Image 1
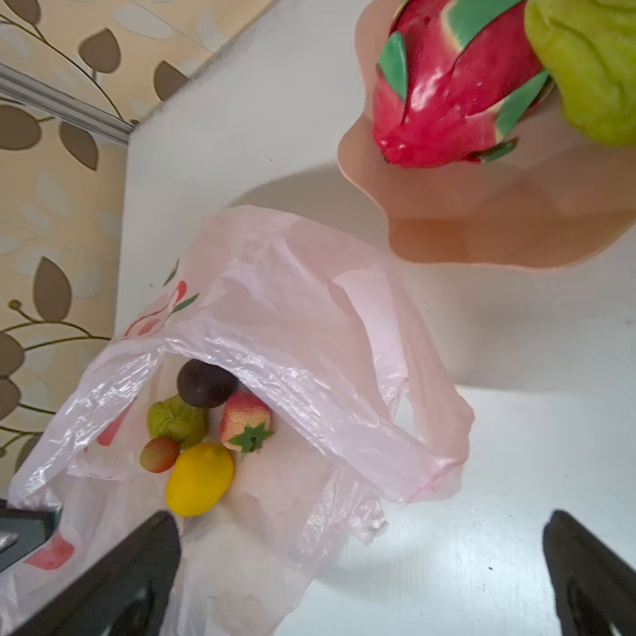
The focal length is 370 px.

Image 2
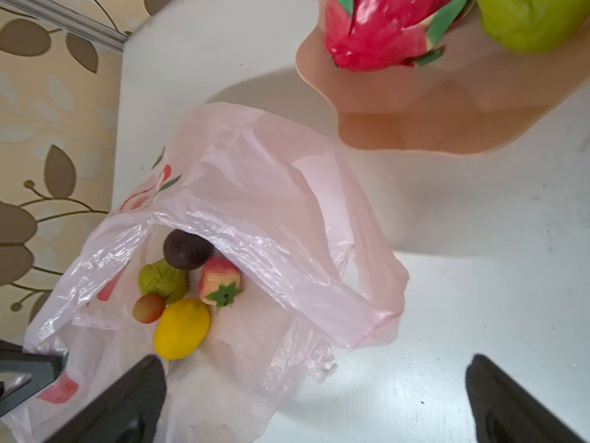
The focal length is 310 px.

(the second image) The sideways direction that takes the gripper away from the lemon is right.
